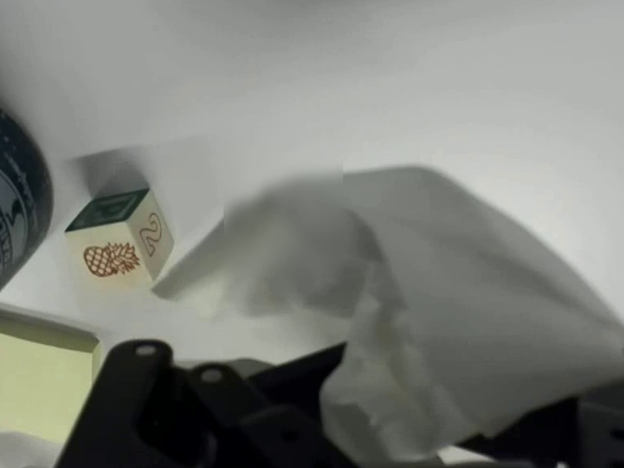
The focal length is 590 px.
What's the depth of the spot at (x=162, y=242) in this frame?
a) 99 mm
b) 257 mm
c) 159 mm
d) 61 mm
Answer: b
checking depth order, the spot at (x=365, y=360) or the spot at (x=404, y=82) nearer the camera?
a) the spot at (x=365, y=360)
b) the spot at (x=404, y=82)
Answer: a
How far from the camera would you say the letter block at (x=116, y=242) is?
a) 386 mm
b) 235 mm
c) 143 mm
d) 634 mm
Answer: b
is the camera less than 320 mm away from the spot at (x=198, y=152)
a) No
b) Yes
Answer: b
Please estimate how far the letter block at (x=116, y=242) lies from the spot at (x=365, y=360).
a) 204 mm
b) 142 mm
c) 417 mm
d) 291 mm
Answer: b
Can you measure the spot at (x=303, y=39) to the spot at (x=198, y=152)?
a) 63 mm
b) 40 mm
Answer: a
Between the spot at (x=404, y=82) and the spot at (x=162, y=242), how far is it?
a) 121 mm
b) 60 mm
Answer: a
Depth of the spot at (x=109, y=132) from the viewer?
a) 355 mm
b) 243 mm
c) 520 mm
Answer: b
